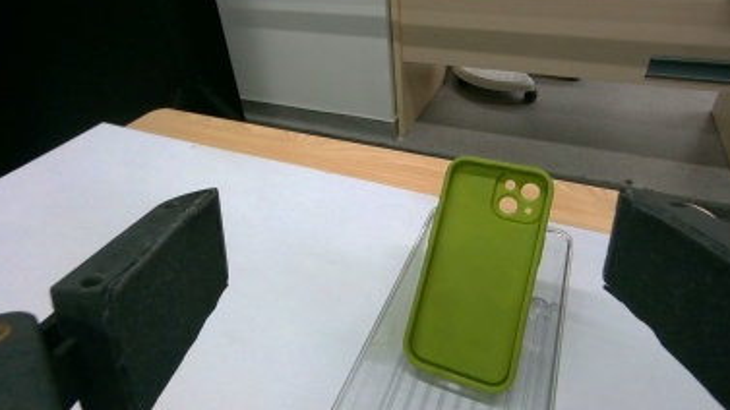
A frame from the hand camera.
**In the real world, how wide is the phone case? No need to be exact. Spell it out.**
Seventy-four millimetres.

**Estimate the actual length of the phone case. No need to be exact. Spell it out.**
One hundred fifty-two millimetres.

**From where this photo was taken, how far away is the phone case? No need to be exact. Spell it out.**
Two hundred ninety millimetres.

